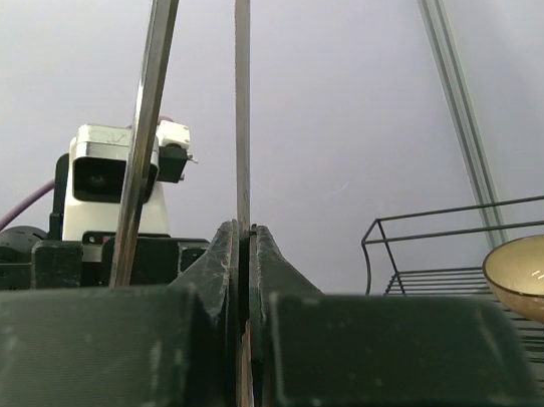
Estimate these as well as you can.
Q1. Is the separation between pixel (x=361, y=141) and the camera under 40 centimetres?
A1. no

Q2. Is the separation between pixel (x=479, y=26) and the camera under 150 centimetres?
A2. yes

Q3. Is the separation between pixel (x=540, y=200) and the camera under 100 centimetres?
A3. yes

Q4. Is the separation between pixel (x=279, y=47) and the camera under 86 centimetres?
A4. yes

